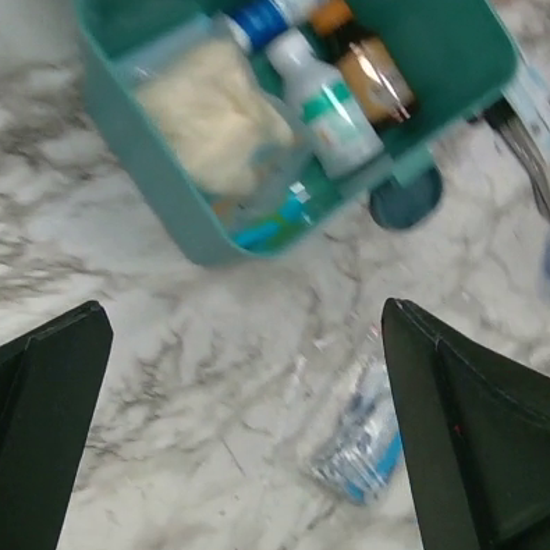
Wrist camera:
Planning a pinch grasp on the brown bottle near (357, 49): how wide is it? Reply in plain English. I'd say 3.4 centimetres.
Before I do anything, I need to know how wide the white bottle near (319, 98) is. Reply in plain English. Best guess: 3.9 centimetres.
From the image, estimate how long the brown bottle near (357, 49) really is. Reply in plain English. Around 10.0 centimetres, longest side.
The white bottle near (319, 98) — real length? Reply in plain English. 10.1 centimetres end to end.
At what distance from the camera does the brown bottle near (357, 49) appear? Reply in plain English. Close to 37.8 centimetres.
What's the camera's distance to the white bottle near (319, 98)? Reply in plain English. It's 36.3 centimetres away.
